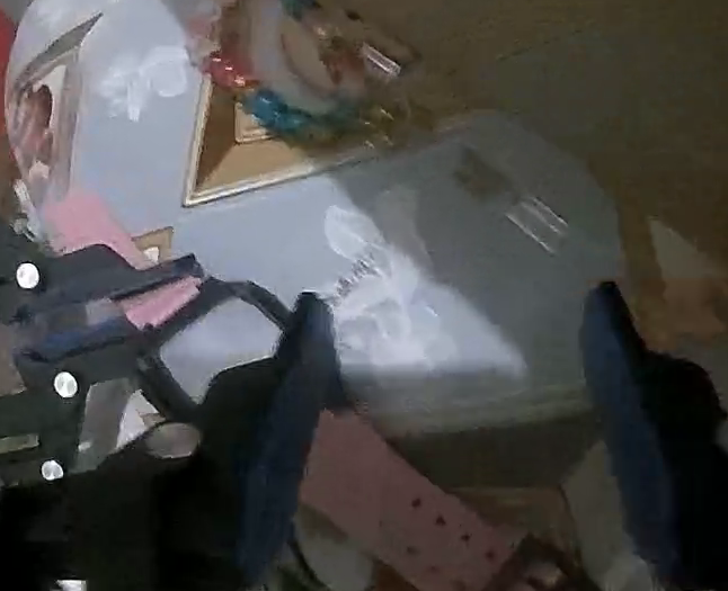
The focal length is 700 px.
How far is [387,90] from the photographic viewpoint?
186 mm

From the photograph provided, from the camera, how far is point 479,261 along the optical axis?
6.07 inches

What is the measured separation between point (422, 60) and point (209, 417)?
126 millimetres

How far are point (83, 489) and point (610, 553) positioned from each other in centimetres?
9.3

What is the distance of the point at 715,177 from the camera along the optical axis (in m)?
0.089

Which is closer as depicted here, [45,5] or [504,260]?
[504,260]

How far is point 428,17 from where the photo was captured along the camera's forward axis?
0.132 metres

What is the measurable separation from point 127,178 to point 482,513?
0.549ft

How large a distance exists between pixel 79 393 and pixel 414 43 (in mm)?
127

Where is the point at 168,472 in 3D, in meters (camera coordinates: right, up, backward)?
(-0.024, -0.022, -0.080)

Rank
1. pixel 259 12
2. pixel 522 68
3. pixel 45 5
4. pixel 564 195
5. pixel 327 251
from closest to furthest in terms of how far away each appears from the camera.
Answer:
pixel 522 68
pixel 564 195
pixel 327 251
pixel 259 12
pixel 45 5

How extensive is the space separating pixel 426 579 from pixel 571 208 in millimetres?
86

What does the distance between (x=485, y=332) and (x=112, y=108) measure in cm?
18.3

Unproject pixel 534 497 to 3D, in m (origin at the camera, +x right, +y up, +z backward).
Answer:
(0.032, -0.041, -0.131)

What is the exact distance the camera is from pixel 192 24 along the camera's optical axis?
0.249 metres

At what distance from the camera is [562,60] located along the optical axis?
9.7cm

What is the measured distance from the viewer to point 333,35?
0.204 m

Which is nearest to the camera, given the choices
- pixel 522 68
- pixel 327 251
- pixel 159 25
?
pixel 522 68

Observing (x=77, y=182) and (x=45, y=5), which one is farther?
(x=45, y=5)

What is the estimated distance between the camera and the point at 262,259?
0.188 meters

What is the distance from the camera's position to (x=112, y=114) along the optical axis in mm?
253

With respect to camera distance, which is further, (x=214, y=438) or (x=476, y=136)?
(x=476, y=136)

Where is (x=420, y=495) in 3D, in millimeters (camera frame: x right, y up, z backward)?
(11, -43, -143)
